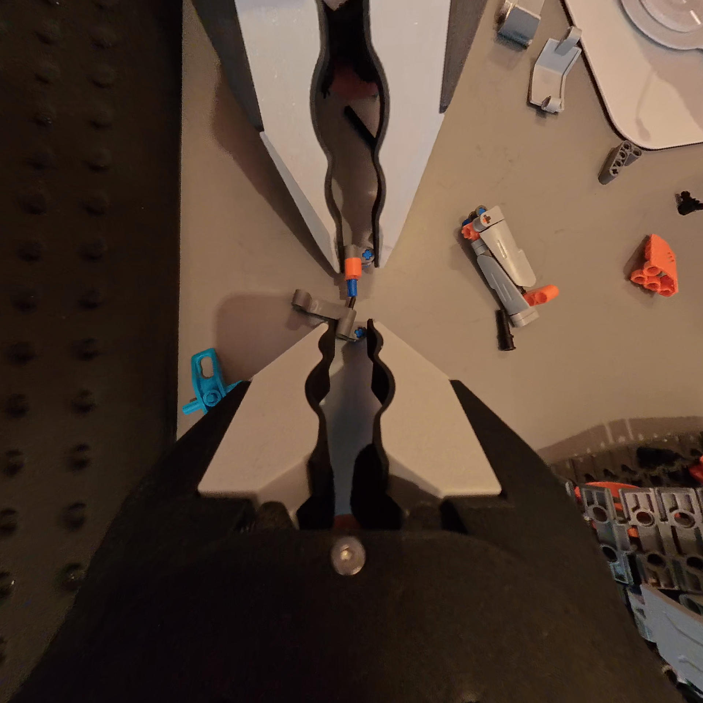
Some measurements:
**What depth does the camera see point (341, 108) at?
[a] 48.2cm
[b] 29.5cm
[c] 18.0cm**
[c]

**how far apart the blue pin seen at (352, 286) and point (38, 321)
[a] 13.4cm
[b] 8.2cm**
[a]

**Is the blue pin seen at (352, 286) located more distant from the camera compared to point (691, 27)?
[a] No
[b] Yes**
[a]

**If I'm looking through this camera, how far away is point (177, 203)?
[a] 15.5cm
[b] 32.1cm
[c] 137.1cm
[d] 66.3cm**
[a]

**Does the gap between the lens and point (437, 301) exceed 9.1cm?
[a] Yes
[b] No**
[a]

